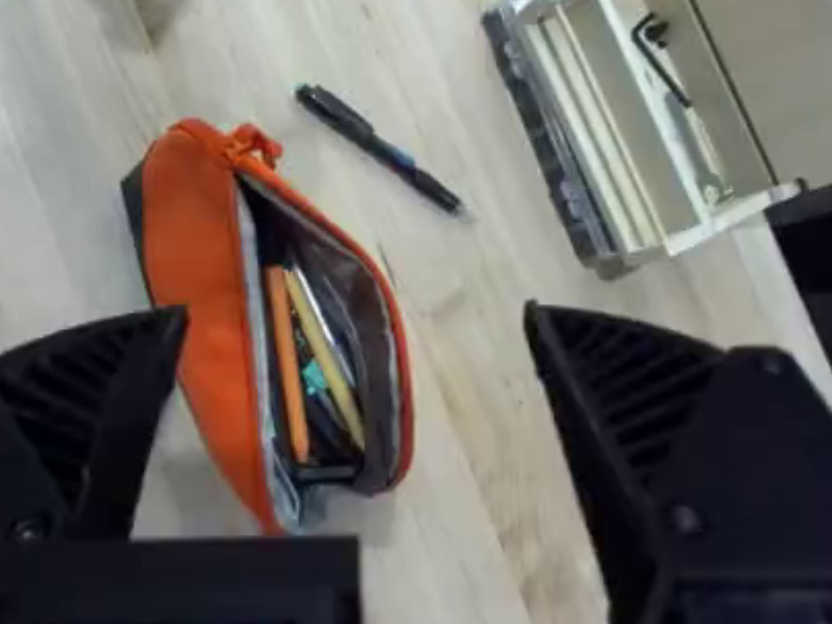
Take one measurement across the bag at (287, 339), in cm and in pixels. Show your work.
Physical size ≈ 20.5 cm
Opposite edges: (213, 127), (338, 485)
Size in pixels = sqrt((338 - 213)^2 + (485 - 127)^2) = 379 px
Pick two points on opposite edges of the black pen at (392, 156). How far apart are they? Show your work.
Physical size ≈ 13.2 cm
Opposite edges: (299, 86), (462, 209)
Size in pixels = sqrt((462 - 299)^2 + (209 - 86)^2) = 204 px
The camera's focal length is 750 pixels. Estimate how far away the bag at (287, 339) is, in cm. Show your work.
Depth = focal length * physical size / size in pixels = 750 * 20.5 / 379 = 40.6 cm
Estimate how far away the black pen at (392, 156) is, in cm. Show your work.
Depth = focal length * physical size / size in pixels = 750 * 13.2 / 204 = 48.5 cm
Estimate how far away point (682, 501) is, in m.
0.11
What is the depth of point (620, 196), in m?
0.49
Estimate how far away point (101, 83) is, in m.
0.44
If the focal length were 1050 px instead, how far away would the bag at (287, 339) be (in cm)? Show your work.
Depth = focal length * physical size / size in pixels = 1050 * 20.5 / 379 = 56.8 cm
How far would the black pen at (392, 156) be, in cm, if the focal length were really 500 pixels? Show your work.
Depth = focal length * physical size / size in pixels = 500 * 13.2 / 204 = 32.4 cm
